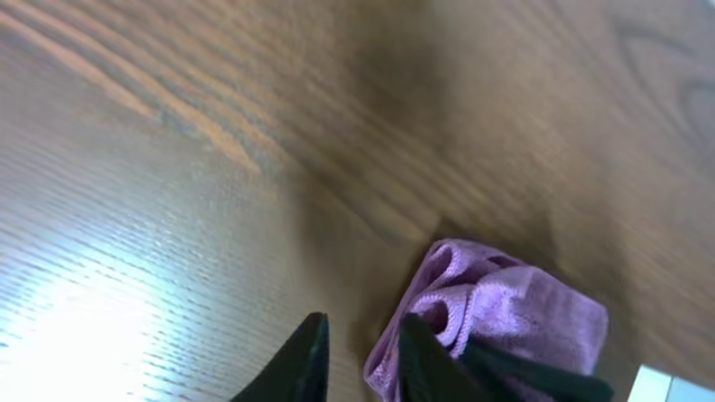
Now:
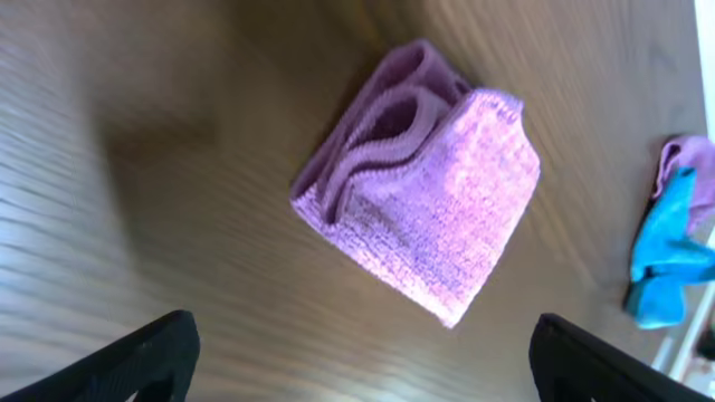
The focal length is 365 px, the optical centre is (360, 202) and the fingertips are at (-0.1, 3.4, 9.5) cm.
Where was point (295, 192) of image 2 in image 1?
[367, 371]
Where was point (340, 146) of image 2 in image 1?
[395, 336]
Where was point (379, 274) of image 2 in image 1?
out of view
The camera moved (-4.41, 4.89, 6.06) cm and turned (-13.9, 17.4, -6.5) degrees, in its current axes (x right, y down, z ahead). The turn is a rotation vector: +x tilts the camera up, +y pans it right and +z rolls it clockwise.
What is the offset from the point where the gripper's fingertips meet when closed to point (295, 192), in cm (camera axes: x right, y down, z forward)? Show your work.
In image 1: (367, 371)
Lens distortion: small
Without the rotation = (367, 371) rotated by (13.9, -17.4, 6.5) degrees = (243, 271)
Parallax in y = 271 - 192 = 79 px
Pixels from centre = 271 - 202 = 69 px
Depth = (focal length × move down - pixels from centre × move ahead) / parallax = (365 × 4.89 - 69 × 6.06) / 79 = (1784.85 - 418.14) / 79 = 1366.71 / 79 = 17.3 cm
Right of the camera = (x - centre x) × depth / focal length = (295 - 360) × 17.3 / 365 = -3.1 cm
Down from the camera = (y - centre y) × depth / focal length = (192 - 202) × 17.3 / 365 = -0.5 cm
From the fingertips = (right, down, depth) - fingertips = (-3.1, -0.5, 17.3) - (-0.1, 3.4, 9.5) = (-3.0, -3.9, 7.8) cm
If I closed now, would that point be between the fingertips? no
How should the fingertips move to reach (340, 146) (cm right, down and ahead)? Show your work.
In image 1: (395, 336)
Lens distortion: small
Without the rotation = (395, 336) rotated by (13.9, -17.4, 6.5) degrees = (274, 240)
Parallax in y = 240 - 146 = 94 px
Pixels from centre = 240 - 202 = 38 px
Depth = (focal length × move down - pixels from centre × move ahead) / parallax = (365 × 4.89 - 38 × 6.06) / 94 = (1784.85 - 230.28) / 94 = 1554.57 / 94 = 16.5 cm
Right of the camera = (x - centre x) × depth / focal length = (340 - 360) × 16.5 / 365 = -0.9 cm
Down from the camera = (y - centre y) × depth / focal length = (146 - 202) × 16.5 / 365 = -2.5 cm
From the fingertips = (right, down, depth) - fingertips = (-0.9, -2.5, 16.5) - (-0.1, 3.4, 9.5) = (-0.8, -5.9, 7.0) cm
If I closed now, would that point be between the fingertips? no
